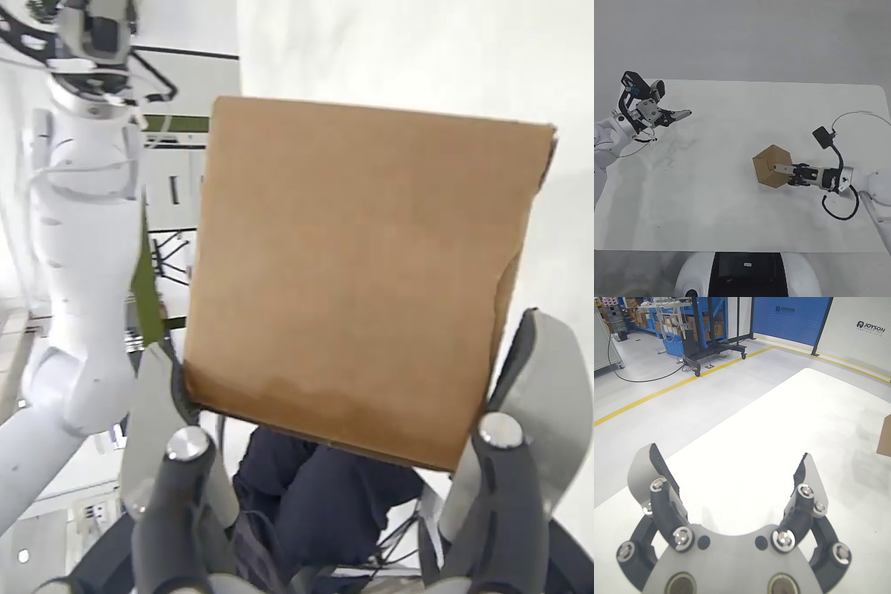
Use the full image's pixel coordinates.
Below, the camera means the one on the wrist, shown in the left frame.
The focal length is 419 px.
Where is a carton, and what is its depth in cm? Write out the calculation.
Pixel: (362, 265)
Edge pixels: (340, 446), (386, 108)
Size in pixels = √((386 - 340)² + (446 - 108)²) = 341 px
Real size ≈ 8.3 cm
Distance = focal length · real size / size in pixels = 419 · 8.3 / 341 = 10.2 cm
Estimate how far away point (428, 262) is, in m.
0.099
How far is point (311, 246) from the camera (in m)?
0.104
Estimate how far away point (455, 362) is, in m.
0.100
